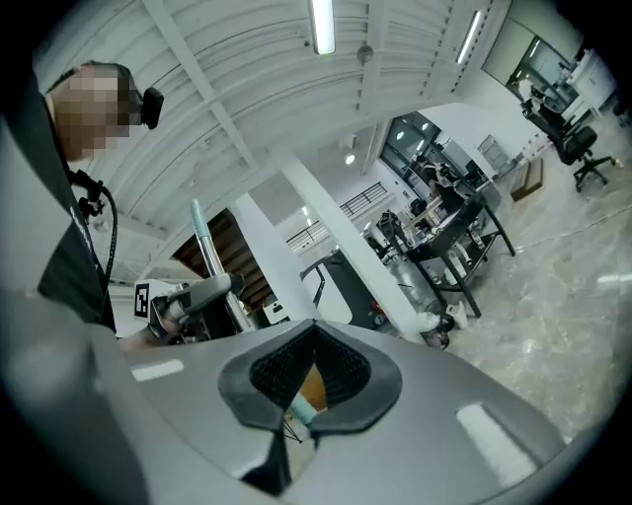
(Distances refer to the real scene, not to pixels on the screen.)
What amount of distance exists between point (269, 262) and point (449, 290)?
1.939m

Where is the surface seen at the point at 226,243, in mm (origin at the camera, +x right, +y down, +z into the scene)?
(-1565, -56, 2370)

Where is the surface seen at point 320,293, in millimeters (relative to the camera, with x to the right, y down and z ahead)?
(49, 558, 1710)

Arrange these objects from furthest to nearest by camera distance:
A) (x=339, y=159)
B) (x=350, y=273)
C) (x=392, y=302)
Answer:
(x=339, y=159) > (x=350, y=273) > (x=392, y=302)

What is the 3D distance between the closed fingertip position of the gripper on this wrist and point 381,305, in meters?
1.448

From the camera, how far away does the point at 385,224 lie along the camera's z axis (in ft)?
12.362

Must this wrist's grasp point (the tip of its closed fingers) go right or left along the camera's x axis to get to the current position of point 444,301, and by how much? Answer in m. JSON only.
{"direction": "right", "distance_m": 1.394}

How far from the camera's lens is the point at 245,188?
70.06 inches

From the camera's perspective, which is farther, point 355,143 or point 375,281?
point 355,143

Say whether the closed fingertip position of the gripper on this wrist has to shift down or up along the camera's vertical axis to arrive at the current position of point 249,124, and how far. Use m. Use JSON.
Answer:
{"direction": "up", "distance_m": 1.408}

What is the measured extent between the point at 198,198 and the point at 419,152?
7.421 m

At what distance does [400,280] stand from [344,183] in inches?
260.39

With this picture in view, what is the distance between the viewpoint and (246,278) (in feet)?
9.567

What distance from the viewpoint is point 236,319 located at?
0.571ft

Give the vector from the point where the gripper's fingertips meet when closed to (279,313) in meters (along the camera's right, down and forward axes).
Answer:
(-0.541, 0.957, 1.991)

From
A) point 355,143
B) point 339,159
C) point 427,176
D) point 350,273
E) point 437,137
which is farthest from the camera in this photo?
point 339,159

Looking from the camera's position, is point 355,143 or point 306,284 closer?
point 306,284

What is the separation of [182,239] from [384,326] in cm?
285.7

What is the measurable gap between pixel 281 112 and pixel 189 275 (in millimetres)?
3415

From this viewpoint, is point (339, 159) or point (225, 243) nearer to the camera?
point (225, 243)

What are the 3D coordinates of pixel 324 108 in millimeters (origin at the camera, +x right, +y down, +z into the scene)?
(109, -1856, 1582)

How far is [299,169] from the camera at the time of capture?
158.6 centimetres

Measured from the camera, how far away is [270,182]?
522.9cm

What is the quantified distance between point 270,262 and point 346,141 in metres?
6.262

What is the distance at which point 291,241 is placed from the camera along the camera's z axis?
7.444 m

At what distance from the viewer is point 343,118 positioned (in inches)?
69.60

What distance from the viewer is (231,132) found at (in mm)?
1120
